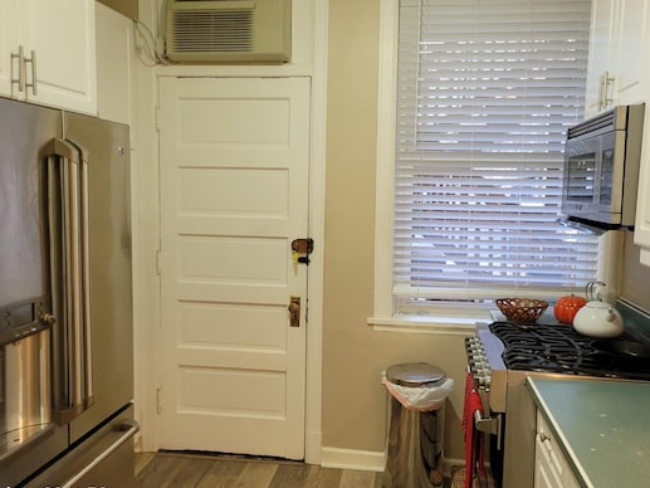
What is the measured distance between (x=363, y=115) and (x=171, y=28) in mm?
1079

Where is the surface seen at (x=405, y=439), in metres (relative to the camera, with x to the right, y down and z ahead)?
(0.38, 0.92, 2.70)

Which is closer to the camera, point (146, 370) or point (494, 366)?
point (494, 366)

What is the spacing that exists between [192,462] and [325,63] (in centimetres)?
221

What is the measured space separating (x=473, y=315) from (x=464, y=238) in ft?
1.33

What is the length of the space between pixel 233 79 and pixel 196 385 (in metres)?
1.65

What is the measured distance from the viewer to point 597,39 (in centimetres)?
223

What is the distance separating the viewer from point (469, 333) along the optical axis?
2.88 metres

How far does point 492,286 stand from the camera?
2.90 meters

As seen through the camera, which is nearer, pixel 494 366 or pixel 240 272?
pixel 494 366

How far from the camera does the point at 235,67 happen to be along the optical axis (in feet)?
9.72

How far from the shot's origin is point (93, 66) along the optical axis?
2.09m

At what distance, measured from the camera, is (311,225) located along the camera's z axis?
298cm

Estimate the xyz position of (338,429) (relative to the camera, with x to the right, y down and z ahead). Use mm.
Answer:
(75, 990, 3067)

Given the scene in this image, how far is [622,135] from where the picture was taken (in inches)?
68.9

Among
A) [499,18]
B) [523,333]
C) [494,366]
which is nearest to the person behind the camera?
[494,366]

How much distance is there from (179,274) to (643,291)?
2.27 metres

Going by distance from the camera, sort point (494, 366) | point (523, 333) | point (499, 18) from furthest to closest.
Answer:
point (499, 18) → point (523, 333) → point (494, 366)

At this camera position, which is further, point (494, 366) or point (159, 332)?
point (159, 332)

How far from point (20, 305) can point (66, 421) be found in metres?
0.40

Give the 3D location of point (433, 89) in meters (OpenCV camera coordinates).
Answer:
(0.54, -0.77, 2.85)

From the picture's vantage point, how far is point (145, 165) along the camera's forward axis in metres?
3.07

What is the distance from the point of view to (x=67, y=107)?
6.34ft
